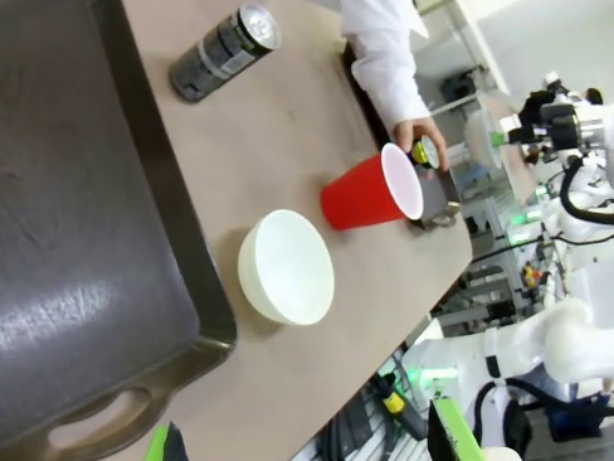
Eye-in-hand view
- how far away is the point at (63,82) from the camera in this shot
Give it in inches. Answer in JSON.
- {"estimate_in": 13.0}
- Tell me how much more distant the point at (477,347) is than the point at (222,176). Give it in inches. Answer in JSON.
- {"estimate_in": 17.7}
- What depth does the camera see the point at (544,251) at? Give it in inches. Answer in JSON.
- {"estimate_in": 97.4}
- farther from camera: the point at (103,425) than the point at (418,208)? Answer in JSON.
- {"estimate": false}
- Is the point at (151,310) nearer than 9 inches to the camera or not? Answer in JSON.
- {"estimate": false}
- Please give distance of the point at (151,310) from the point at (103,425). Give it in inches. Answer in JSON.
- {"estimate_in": 4.0}
